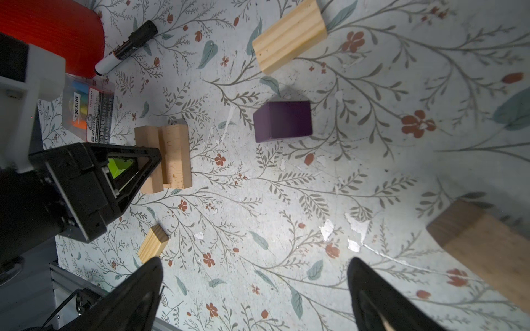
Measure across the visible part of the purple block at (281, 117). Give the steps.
True span ≈ 3.0 cm
Edges: (280, 101), (284, 138)
Span in pixels = √((284 - 280)² + (138 - 101)²) = 37 px
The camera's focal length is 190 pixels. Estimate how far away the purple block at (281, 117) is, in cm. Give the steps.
Depth = focal length × true span / span in pixels = 190 × 3.0 / 37 = 15.4 cm
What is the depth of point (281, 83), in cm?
17.7
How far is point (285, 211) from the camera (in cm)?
18.6
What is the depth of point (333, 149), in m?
0.161
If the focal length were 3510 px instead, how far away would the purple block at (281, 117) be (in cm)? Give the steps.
Depth = focal length × true span / span in pixels = 3510 × 3.0 / 37 = 284.6 cm
